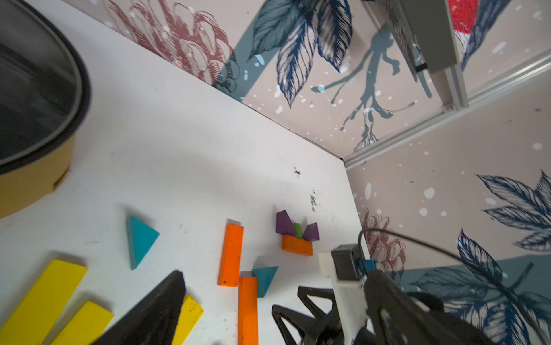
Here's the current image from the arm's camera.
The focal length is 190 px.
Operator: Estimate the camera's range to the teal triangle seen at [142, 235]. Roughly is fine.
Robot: 9 in
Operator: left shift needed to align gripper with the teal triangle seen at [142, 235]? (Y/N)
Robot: Y
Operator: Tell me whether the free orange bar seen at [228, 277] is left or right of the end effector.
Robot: Left
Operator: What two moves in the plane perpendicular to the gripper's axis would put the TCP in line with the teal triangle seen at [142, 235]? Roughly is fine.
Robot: Left: 6 in, down: 3 in
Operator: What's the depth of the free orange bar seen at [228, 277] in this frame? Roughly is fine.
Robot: 12 in
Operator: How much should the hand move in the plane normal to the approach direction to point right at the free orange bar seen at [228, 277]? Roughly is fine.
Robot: Left: 3 in, down: 7 in
